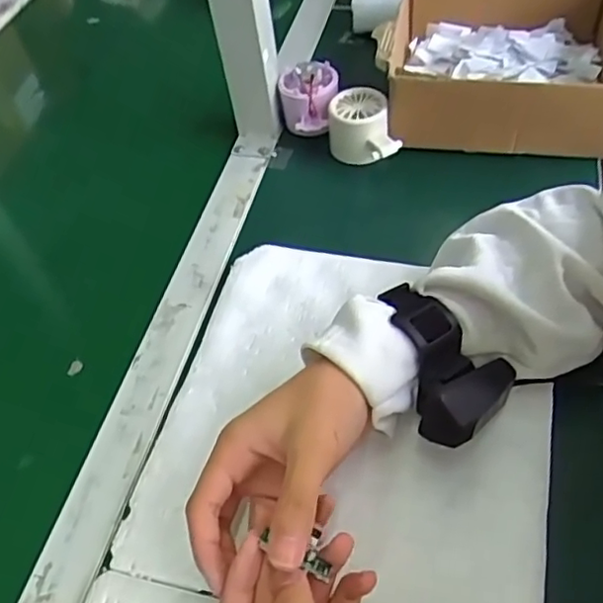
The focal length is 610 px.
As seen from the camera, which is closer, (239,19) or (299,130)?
(239,19)

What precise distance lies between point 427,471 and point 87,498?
0.221 meters

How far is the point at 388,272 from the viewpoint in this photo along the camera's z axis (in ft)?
1.572

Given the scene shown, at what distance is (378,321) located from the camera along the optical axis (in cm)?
36.2

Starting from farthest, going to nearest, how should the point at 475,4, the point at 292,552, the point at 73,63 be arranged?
the point at 73,63 > the point at 475,4 > the point at 292,552

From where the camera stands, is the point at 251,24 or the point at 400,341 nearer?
the point at 400,341

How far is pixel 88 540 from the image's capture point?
37.7cm

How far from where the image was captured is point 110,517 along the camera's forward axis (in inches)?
15.16

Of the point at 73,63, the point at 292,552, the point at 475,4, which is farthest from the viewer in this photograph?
the point at 73,63

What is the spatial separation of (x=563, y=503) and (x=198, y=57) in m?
1.060

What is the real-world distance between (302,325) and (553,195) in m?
0.196

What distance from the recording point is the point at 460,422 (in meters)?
0.339

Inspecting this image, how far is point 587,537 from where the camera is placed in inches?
15.21

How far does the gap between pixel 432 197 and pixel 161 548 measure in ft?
1.382

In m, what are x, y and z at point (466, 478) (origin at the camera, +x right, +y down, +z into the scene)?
(0.102, 0.110, 0.371)

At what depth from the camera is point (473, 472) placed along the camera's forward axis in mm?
374

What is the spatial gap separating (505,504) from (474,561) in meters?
0.041

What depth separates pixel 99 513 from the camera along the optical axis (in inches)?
15.21

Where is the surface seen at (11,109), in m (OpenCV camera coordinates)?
(-0.426, -0.281, 0.931)

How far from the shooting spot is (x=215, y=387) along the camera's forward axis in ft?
1.417

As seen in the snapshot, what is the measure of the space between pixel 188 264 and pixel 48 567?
0.255m

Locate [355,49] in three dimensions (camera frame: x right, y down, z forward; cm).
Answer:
(6.1, -28.1, 71.3)

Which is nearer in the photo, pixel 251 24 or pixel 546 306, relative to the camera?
pixel 546 306
